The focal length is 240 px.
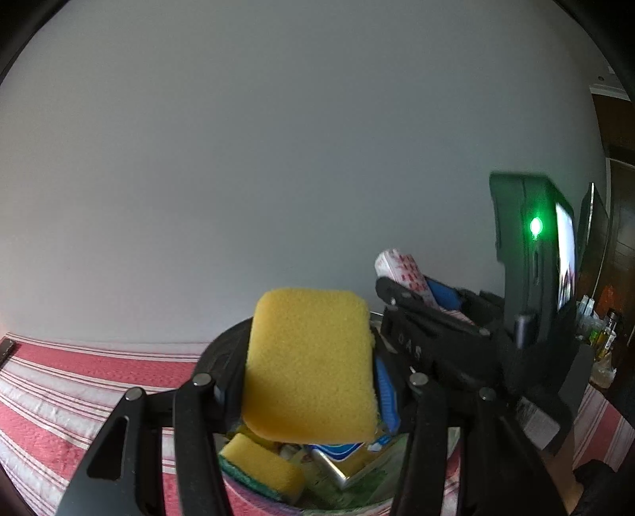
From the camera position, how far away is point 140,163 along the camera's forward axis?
0.794 ft

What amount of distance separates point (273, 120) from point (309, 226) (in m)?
0.152

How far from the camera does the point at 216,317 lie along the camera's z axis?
1.143 feet

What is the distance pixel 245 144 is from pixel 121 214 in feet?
0.668

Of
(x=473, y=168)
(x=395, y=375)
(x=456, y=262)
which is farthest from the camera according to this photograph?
(x=456, y=262)

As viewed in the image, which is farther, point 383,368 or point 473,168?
point 473,168

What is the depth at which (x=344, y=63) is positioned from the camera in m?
0.234

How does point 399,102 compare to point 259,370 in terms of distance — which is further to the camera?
point 399,102

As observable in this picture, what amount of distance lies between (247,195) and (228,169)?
1.67 inches

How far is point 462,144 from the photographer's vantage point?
1.035 feet

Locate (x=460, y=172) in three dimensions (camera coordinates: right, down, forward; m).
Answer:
(0.254, -0.169, 0.338)

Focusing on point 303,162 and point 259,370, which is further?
point 303,162

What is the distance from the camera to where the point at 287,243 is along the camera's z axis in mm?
332

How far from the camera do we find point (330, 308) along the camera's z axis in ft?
0.329

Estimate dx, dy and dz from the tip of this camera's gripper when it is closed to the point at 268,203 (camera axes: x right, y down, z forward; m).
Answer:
(-0.057, -0.123, 0.176)

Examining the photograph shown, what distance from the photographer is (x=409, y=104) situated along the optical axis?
0.274 m

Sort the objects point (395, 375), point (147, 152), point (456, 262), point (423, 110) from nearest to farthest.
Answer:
point (395, 375) → point (147, 152) → point (423, 110) → point (456, 262)

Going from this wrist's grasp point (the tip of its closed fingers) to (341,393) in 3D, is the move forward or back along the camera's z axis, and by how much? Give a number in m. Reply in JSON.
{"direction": "back", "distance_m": 0.052}

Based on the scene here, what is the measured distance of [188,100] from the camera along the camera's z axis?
0.223m

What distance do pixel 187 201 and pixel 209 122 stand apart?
0.108m

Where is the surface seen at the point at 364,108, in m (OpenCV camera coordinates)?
(0.070, -0.220, 0.272)

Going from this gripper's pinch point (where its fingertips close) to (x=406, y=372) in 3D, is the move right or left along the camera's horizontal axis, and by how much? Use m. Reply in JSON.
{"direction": "right", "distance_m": 0.034}

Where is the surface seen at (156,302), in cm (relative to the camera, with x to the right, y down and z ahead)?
(-24.2, 4.9, 31.9)

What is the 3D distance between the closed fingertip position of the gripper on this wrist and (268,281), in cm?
22.6

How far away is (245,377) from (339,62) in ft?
1.158

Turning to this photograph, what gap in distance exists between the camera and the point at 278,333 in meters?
0.091

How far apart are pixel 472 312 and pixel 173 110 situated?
0.395 m
